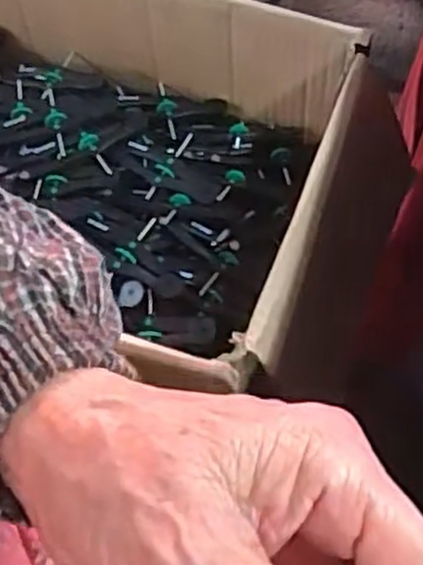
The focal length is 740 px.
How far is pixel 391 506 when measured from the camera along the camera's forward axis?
0.191 metres

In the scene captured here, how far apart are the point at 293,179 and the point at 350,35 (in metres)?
0.121

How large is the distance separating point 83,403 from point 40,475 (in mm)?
20

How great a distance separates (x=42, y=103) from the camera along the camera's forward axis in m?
0.605

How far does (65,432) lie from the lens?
0.198m

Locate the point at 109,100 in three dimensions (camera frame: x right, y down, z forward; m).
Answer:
(-0.085, -0.153, 0.606)

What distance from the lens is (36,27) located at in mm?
637

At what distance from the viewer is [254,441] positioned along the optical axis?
0.628 ft

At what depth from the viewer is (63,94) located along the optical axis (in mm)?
611

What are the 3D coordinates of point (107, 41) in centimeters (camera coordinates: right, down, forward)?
(-9.0, -20.8, 62.0)

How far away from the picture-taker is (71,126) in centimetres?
59.1

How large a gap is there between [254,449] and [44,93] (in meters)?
0.493

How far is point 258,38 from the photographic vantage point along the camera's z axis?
0.551m

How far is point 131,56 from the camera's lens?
62.4 centimetres

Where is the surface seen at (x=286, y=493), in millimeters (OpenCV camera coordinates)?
(18, 49, 189)
